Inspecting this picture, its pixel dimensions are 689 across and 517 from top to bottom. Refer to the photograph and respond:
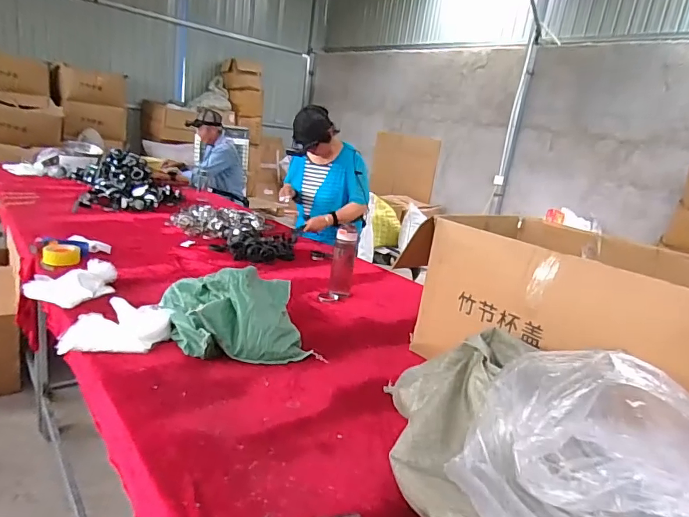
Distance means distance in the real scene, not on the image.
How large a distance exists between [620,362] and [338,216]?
1781mm

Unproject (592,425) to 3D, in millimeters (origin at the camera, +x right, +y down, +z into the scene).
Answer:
(326, 221, 605)

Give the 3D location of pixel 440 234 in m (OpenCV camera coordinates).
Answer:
(0.250, -0.063, 1.196)

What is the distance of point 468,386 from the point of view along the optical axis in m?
0.840

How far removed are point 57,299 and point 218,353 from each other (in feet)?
1.685

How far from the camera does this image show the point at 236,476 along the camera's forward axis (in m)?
0.732

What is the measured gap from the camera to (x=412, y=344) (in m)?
1.262

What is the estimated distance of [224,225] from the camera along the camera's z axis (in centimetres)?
227.9

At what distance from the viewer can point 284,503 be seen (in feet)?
2.272

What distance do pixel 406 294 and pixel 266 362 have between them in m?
0.717

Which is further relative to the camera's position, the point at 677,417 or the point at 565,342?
the point at 565,342

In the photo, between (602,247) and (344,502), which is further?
(602,247)

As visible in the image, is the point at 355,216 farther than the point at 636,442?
Yes

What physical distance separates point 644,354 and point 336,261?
0.945 m

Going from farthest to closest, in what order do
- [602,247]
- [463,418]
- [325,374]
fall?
[602,247]
[325,374]
[463,418]

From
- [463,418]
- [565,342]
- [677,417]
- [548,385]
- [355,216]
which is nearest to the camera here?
[677,417]

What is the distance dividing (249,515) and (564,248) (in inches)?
45.13

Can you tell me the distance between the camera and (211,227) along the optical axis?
224.0 cm

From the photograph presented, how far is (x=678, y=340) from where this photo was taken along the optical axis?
0.792 m

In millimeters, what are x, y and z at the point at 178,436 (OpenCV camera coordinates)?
(-290, 311, 804)

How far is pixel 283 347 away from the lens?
111.1 centimetres

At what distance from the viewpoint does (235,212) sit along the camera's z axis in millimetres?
2439

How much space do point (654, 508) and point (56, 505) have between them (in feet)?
5.215
